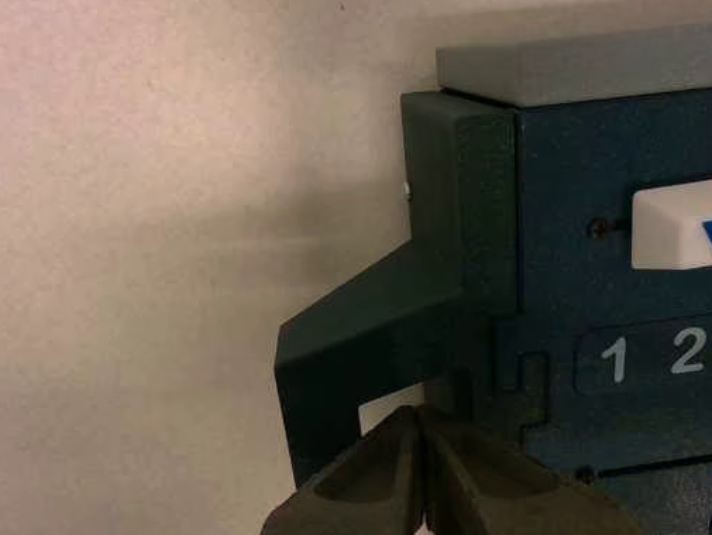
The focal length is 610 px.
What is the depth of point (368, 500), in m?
0.088
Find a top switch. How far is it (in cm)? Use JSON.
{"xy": [697, 219], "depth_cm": 8.8}
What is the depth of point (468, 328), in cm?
10.4
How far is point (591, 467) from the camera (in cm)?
12.0
